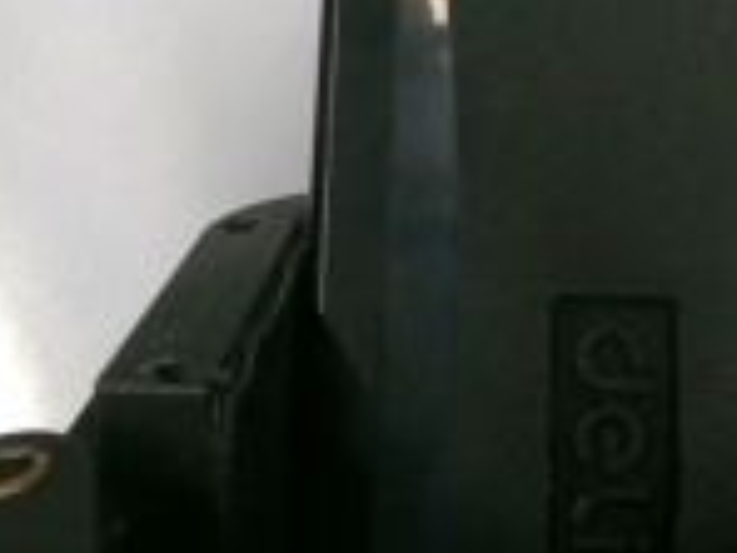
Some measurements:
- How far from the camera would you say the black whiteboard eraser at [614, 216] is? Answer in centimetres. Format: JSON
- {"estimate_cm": 7.3}
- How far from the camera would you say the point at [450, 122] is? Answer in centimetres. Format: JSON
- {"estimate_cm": 7.6}
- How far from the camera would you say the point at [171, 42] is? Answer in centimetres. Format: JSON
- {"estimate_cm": 16.2}
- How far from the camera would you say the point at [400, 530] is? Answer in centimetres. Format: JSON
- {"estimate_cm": 7.2}
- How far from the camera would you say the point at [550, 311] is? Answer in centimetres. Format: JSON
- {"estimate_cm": 7.3}
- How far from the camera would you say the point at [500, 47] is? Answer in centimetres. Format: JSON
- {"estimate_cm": 7.6}
